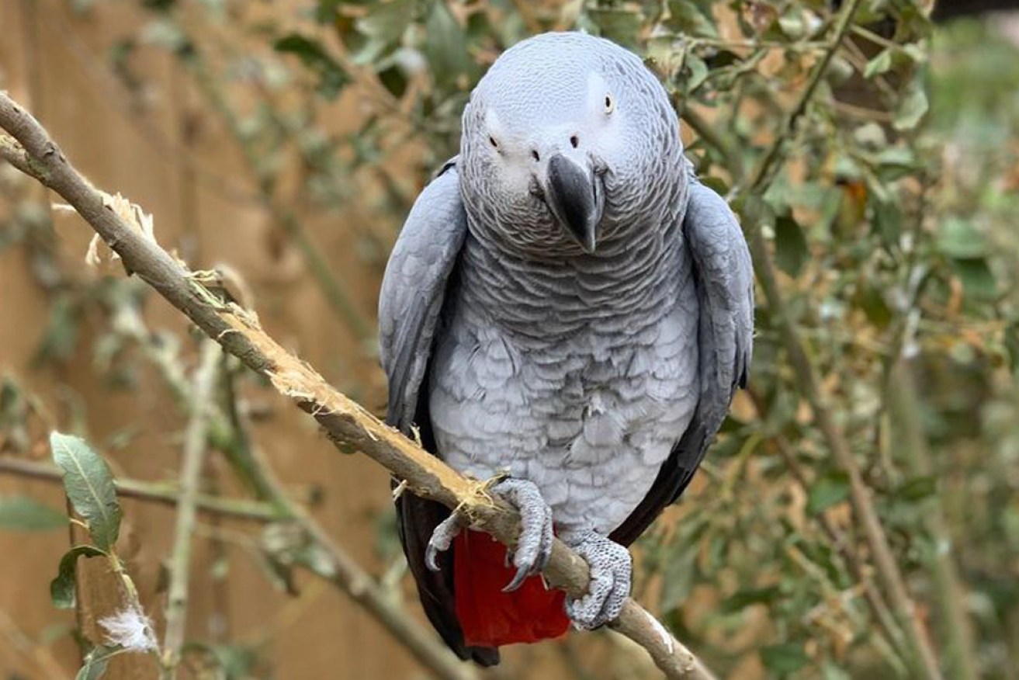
From the camera, how far is the point at column 449, row 230 (mm)? Answer in JSON.
Answer:
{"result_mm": 769}
Checking: how far is the point at column 571, row 85 from my camera right now (mm)? Answer in JSON.
Answer:
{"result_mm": 677}
Tell me the distance between the african grey parrot located at column 557, row 334 and the point at column 449, row 230. Report lengths in mm. Answer in JSON.
Answer:
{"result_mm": 61}
I'd like the distance from the camera to the african grey parrot. Report lengths in mm. Answer in JSON.
Answer:
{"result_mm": 778}
